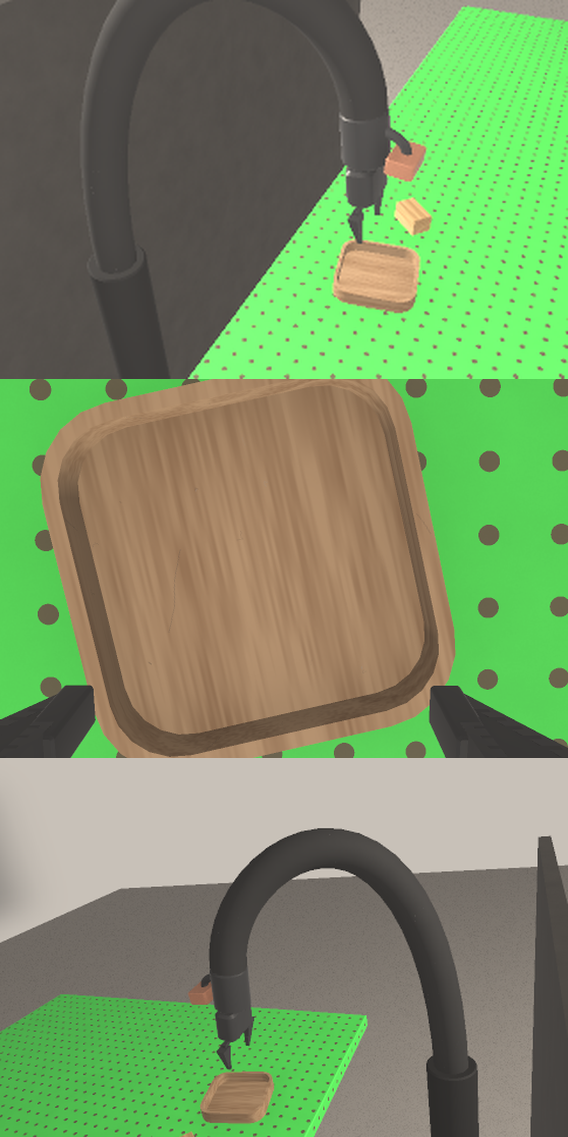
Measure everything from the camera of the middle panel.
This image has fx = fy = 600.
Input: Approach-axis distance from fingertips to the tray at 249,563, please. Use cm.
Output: 9.9 centimetres
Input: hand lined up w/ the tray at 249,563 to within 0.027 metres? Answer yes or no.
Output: yes
